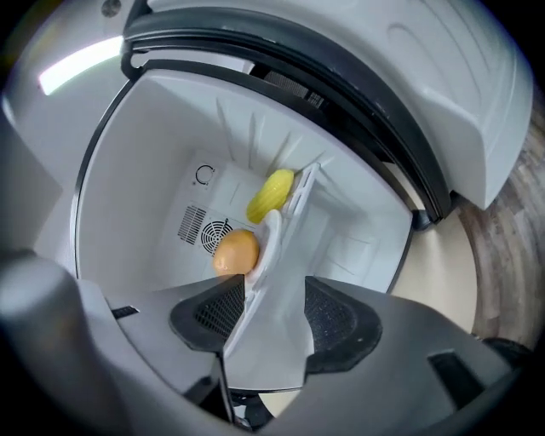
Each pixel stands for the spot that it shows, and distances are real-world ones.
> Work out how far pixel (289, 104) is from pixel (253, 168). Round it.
15 cm.
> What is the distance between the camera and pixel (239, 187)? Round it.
28 cm.
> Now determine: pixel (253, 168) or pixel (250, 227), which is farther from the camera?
Pixel (250, 227).
